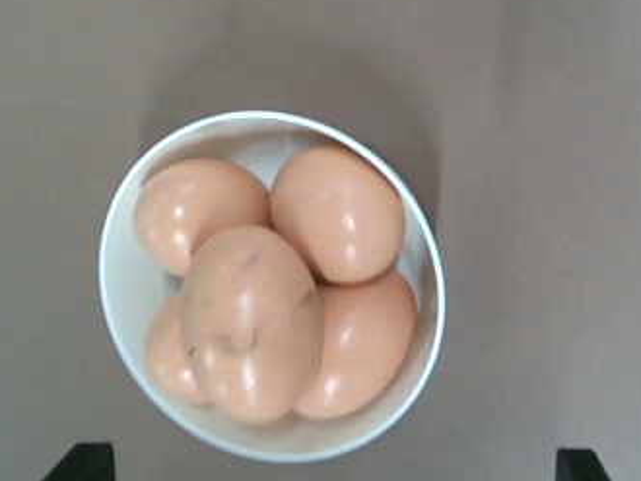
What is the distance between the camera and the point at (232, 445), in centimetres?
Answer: around 26.2 centimetres
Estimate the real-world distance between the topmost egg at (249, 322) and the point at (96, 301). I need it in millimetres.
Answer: around 128 millimetres
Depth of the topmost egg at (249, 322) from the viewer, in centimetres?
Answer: around 20.9 centimetres
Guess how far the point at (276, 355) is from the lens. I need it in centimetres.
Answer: around 21.3 centimetres
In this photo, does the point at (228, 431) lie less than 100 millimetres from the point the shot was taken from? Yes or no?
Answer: no
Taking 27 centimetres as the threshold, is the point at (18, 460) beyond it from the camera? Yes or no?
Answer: yes
